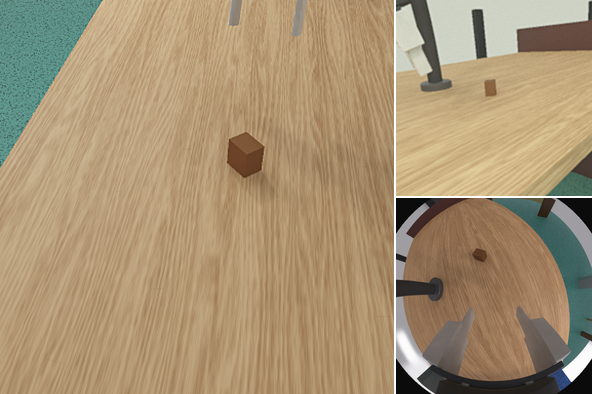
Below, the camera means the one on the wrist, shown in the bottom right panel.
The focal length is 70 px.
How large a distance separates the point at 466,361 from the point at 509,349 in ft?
0.683

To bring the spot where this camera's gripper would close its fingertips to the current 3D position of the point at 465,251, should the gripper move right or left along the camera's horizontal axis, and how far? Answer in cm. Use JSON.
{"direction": "left", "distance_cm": 10.4}

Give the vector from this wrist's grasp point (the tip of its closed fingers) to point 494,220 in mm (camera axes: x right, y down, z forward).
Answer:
(0, -371, 83)

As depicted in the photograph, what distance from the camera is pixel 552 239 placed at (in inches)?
39.86

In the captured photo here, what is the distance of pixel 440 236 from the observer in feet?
0.740

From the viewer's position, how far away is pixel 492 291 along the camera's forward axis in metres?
0.200

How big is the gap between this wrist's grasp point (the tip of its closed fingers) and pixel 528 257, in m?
0.199

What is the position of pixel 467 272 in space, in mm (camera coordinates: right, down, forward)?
(-83, -74, 207)

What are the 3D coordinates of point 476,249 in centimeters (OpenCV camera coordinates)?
(-5.0, -13.2, 17.1)

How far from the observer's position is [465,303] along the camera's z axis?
0.681 feet

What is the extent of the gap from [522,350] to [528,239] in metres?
0.406

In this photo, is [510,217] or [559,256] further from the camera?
[559,256]

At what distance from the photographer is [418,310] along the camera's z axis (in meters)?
0.237

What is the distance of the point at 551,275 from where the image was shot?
18.3 centimetres

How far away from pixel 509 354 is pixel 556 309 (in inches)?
9.17

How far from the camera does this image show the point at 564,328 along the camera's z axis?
0.174m

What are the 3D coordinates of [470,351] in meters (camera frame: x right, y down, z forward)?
(-0.091, 0.210, 0.208)

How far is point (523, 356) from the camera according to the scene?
0.190 m

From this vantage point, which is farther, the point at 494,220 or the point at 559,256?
the point at 559,256

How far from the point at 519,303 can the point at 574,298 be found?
6.830 feet

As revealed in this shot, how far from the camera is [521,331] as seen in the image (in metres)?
0.193

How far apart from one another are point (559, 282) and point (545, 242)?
5.827 ft

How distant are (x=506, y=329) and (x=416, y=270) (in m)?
0.582
